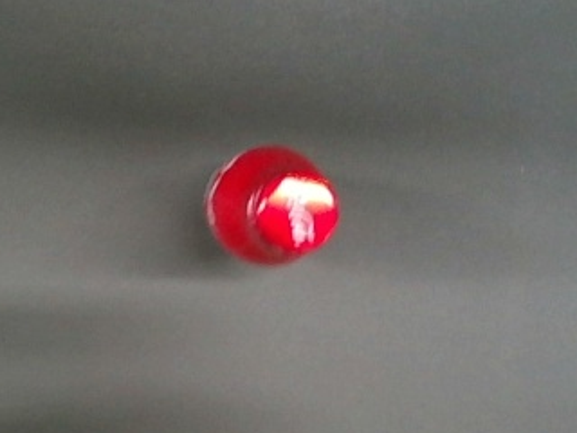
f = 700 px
how far is it the red disc at pixel [273, 204] to the spot at pixel [265, 269]
Roughly is fine. If something is missing from the image, reply can't see it.
Roughly 184 millimetres.
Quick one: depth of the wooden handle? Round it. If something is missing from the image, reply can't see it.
can't see it
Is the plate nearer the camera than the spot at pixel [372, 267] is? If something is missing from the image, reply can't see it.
can't see it
